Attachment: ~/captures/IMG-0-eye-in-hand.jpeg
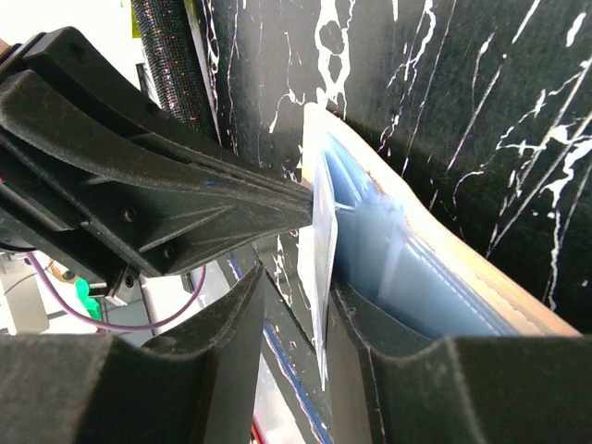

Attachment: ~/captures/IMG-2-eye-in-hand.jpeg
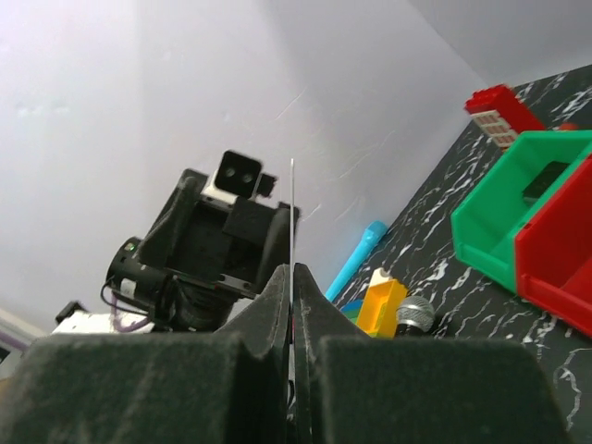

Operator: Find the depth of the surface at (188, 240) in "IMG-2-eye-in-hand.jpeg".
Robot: 11 inches
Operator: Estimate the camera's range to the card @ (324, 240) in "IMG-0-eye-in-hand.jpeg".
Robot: 5 inches
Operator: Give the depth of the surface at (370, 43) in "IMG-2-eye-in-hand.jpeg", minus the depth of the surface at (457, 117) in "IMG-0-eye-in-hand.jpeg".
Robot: 26 inches
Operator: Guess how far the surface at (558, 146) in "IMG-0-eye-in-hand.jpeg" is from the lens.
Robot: 3 inches
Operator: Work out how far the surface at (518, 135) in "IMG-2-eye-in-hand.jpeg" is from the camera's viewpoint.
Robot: 20 inches
